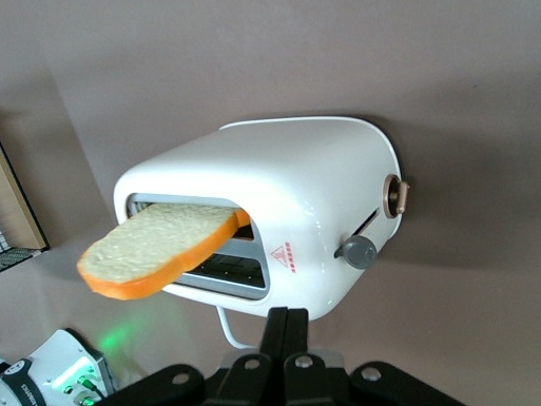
- For a 2 in opening, is the toaster button at (356, 251) narrow enough?
- Yes.
- The toaster button at (356, 251) — depth?
- Somewhere near 10.8 in.
- distance from camera to the round knob at (394, 197)?
- The camera is 14.1 in from the round knob at (394, 197).
